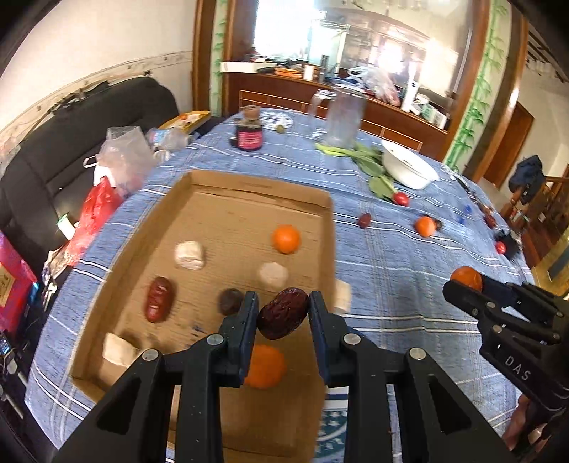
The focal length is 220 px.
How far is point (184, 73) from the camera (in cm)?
108.3
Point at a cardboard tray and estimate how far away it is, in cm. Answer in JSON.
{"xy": [227, 199], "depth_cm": 30.3}
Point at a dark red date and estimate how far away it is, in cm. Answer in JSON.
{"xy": [282, 313], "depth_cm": 10.6}
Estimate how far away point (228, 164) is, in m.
0.359
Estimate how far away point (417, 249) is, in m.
0.290
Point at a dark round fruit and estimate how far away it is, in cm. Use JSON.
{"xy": [230, 301], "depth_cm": 18.3}
